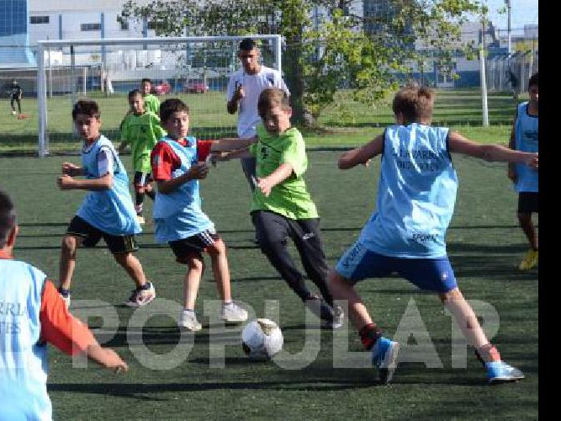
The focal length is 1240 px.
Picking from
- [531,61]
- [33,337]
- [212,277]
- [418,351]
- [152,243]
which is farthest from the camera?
[531,61]

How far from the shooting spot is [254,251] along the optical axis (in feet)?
38.8

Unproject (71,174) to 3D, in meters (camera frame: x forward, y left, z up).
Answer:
(8.74, 1.47, 0.25)

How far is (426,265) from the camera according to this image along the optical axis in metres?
6.63

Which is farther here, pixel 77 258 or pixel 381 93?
pixel 381 93

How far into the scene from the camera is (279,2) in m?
31.9

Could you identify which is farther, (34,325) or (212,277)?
(212,277)

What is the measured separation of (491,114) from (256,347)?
35.7 m

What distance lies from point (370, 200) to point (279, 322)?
8357 millimetres

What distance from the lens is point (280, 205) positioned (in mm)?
8056

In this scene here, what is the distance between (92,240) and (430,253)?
10.6 feet

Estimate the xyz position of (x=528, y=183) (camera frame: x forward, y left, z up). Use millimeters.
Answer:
(10572, -2086, 230)

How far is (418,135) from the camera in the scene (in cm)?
671

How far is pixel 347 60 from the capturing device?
3231 cm

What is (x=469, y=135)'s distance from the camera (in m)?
32.1

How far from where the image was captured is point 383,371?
6729 millimetres

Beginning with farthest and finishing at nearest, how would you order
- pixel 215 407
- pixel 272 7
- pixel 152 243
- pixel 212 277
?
pixel 272 7 → pixel 152 243 → pixel 212 277 → pixel 215 407

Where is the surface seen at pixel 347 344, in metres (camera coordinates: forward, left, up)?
(7.70, -0.41, -0.83)

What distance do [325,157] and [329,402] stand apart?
1951 cm

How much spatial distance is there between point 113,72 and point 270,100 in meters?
24.7

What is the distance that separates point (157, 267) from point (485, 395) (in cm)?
491

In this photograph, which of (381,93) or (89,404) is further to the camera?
(381,93)

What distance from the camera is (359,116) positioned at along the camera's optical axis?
41.6m
